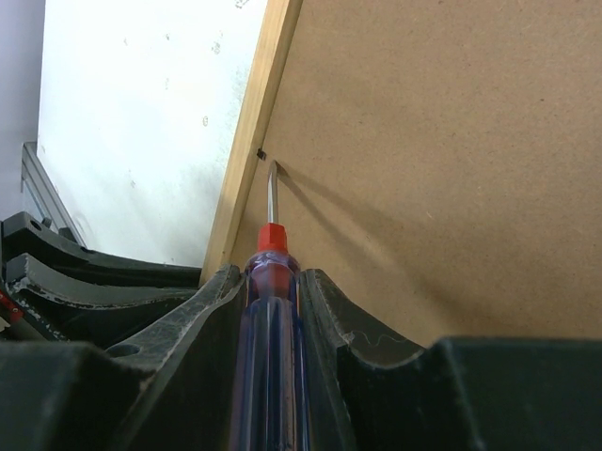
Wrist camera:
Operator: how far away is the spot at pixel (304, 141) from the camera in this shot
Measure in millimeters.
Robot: 210 mm
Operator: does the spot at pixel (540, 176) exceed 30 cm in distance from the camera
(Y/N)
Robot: N
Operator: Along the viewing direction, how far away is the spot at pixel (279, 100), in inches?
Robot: 8.6 in
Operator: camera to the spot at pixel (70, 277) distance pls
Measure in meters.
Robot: 0.201 m
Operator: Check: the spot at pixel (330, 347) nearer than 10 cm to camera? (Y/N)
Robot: Y
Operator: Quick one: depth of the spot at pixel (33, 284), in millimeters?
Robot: 174 mm
